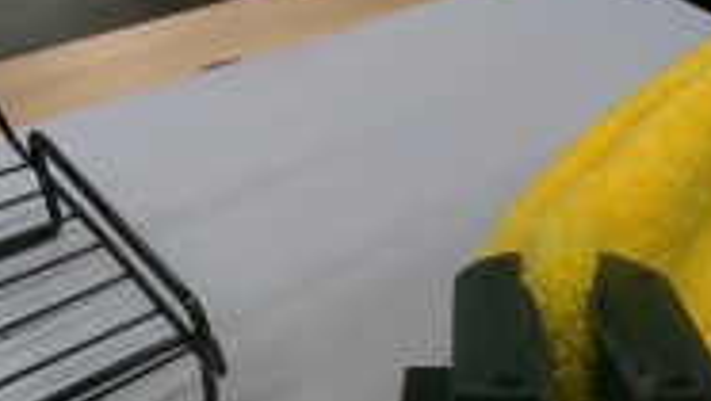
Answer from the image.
Of the point at <510, 177> and the point at <242, 315>, the more distant from the viewpoint is the point at <510, 177>.
Of the point at <227, 234> and the point at <495, 303>, the more distant from the viewpoint is the point at <227, 234>.
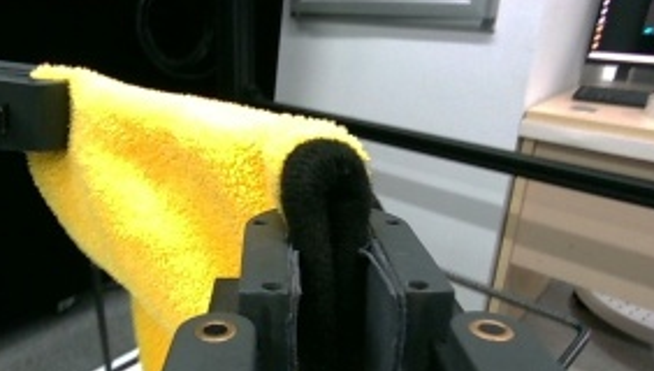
Of the point at <56, 323> and the point at <133, 33>, the more distant from the viewpoint is the point at <56, 323>.
Of the point at <235, 332> and the point at <606, 66>, the more distant from the viewpoint is the point at <606, 66>.
